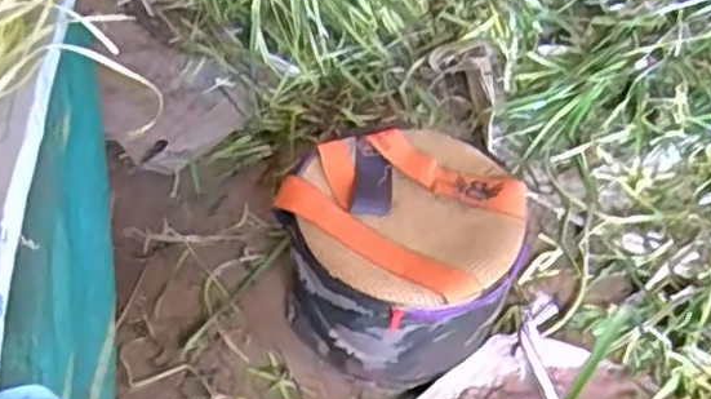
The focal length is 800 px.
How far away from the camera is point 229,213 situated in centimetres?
100.1

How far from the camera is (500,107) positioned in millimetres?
1130

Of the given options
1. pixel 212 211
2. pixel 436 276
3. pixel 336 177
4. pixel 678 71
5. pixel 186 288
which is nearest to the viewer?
pixel 436 276

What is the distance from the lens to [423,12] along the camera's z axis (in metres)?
1.203

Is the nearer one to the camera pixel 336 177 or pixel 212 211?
pixel 336 177

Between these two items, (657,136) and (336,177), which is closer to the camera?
(336,177)

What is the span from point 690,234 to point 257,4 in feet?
2.228

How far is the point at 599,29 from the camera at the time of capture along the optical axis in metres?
1.179

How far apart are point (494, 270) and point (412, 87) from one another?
1.490 feet

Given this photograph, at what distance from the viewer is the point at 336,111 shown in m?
1.117

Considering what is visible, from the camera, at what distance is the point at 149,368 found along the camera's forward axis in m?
0.848

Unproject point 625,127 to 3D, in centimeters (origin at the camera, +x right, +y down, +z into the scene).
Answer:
(36.9, -9.9, 110.0)

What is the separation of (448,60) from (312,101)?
0.198m

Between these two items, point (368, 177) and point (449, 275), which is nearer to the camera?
point (449, 275)

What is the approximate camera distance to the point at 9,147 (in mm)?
646

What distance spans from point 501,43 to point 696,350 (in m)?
0.513

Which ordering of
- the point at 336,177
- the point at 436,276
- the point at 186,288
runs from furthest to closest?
1. the point at 186,288
2. the point at 336,177
3. the point at 436,276

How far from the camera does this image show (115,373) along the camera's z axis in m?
0.830

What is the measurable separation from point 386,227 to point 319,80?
413 millimetres

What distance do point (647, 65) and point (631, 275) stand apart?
0.335 m

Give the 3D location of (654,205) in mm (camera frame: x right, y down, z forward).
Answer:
(383, 8, 1028)

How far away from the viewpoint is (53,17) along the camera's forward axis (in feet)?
2.391

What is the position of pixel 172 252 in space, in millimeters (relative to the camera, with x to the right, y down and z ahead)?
(-218, 63, 953)
